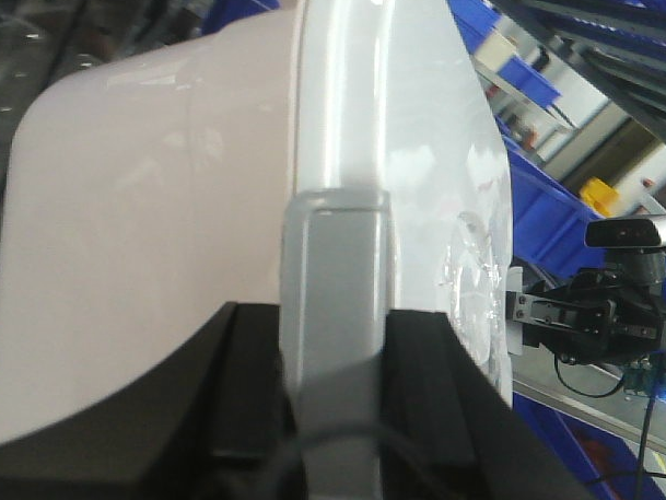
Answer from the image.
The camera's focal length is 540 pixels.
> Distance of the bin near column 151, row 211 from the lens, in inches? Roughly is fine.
Its depth is about 7 in.
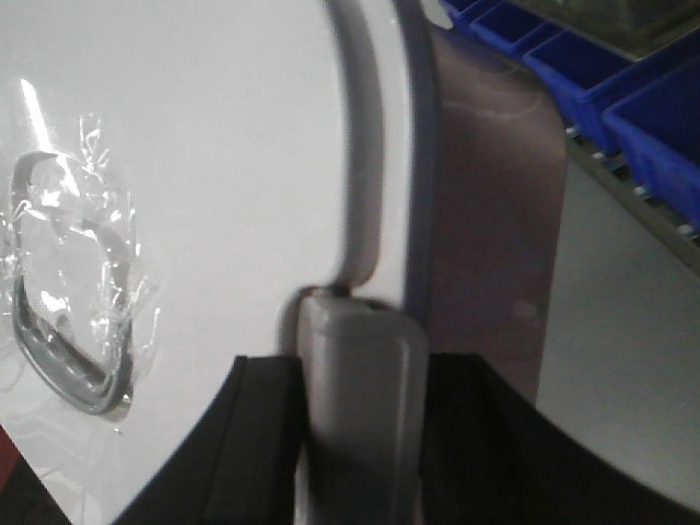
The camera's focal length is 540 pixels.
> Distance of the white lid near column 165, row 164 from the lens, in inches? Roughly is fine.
Its depth is about 5 in.
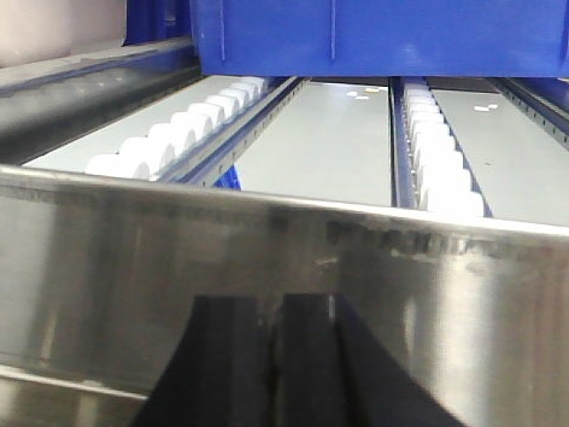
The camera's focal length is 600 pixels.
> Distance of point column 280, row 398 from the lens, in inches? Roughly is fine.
Its depth is about 3 in.
